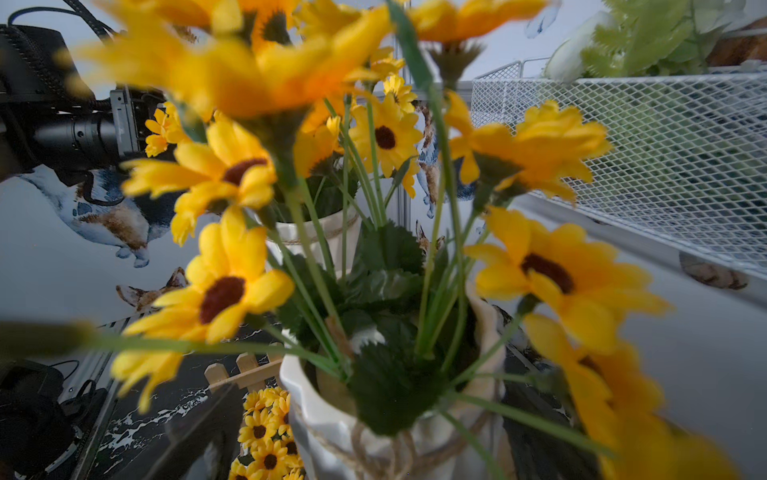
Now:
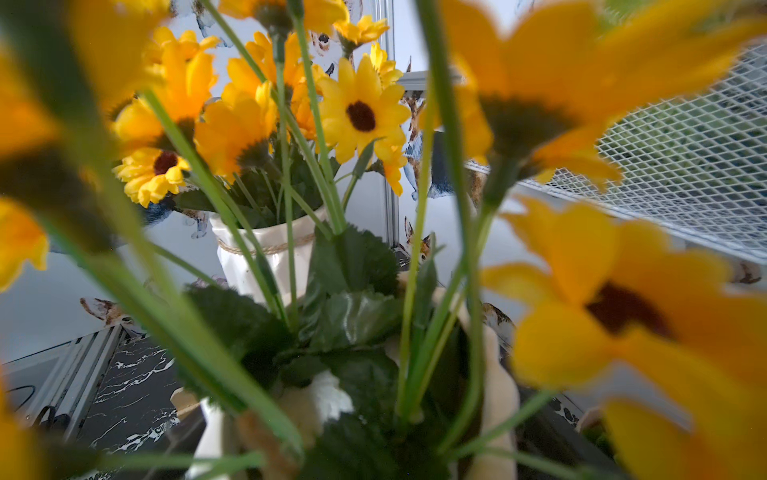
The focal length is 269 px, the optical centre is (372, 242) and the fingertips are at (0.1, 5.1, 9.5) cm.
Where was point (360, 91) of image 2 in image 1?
[384, 118]
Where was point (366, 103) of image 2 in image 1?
[389, 127]
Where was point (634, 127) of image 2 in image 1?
[621, 145]
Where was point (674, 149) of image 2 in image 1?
[654, 165]
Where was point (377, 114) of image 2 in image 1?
[397, 136]
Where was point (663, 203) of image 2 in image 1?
[646, 211]
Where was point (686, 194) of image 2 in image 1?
[665, 204]
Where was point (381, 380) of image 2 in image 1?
[405, 334]
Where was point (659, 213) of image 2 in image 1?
[643, 221]
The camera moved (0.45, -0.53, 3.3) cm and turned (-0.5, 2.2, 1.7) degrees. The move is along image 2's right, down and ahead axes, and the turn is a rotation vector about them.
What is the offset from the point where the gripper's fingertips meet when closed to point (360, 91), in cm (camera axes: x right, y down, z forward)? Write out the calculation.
In image 1: (384, 118)
Lens distortion: small
With the camera's turn undone = (384, 118) rotated by (0.5, -2.2, -1.7) degrees = (370, 115)
Parallax in y = 115 - 91 = 24 px
Pixels from centre = 115 - 242 = -127 px
Depth = (focal length × move down - pixels from centre × move ahead) / parallax = (269 × (-0.53) - (-127) × 3.3) / 24 = (-142.57 - (-419.1)) / 24 = 276.53 / 24 = 11.5 cm
Right of the camera ≈ -0.5 cm
Down from the camera ≈ -6.0 cm
From the fingertips = (right, down, depth) - fingertips = (-0.5, -6.0, 11.5) - (0.1, 5.1, 9.5) = (-0.6, -11.1, 2.0) cm
Would the fingertips close on that exact spot? no
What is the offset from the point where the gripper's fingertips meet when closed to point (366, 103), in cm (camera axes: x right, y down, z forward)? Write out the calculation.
In image 1: (389, 127)
Lens distortion: small
With the camera's turn undone = (389, 127) rotated by (0.5, -2.2, -1.7) degrees = (375, 124)
Parallax in y = 124 - 103 = 21 px
Pixels from centre = 124 - 242 = -118 px
Depth = (focal length × move down - pixels from centre × move ahead) / parallax = (269 × (-0.53) - (-118) × 3.3) / 21 = (-142.57 - (-389.4)) / 21 = 246.83 / 21 = 11.8 cm
Right of the camera ≈ -0.2 cm
Down from the camera ≈ -5.7 cm
From the fingertips = (right, down, depth) - fingertips = (-0.2, -5.7, 11.8) - (0.1, 5.1, 9.5) = (-0.3, -10.8, 2.3) cm
Would the fingertips close on that exact spot? no
